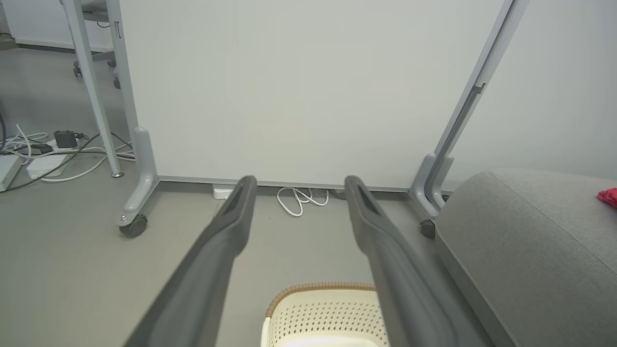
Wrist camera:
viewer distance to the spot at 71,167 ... 834 millimeters
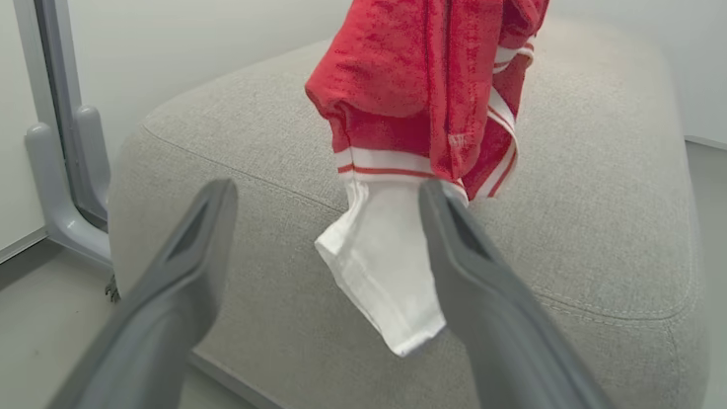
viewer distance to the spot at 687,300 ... 340 millimeters
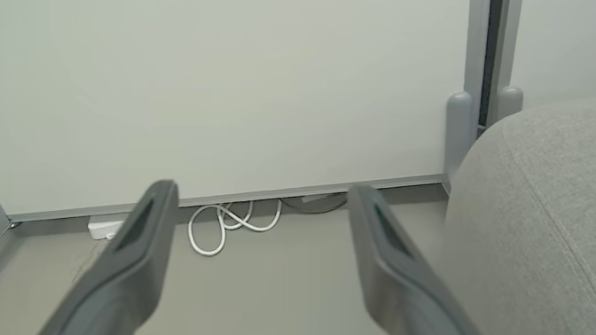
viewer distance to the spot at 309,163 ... 820 millimeters
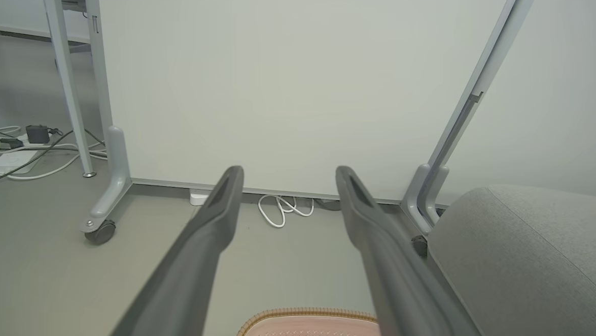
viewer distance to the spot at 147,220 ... 719 millimeters
